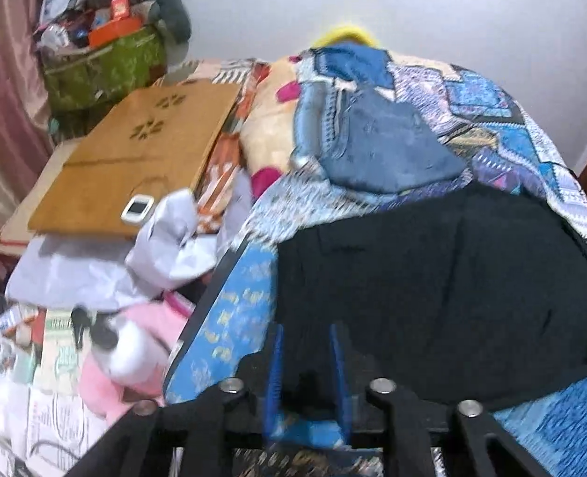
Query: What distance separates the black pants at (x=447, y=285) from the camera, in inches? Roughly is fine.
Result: It's about 8 in away.
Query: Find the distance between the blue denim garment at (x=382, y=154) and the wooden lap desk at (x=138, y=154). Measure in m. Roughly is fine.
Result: The distance is about 0.44 m.
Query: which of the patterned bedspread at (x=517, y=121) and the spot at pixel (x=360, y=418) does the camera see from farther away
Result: Probably the patterned bedspread at (x=517, y=121).
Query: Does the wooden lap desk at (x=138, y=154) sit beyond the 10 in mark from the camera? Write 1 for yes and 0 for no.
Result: 1
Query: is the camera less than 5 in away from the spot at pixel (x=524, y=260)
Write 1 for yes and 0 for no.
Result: 0
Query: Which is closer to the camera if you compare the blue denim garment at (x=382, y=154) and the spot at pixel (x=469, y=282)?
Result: It looks like the spot at pixel (x=469, y=282) is nearer.
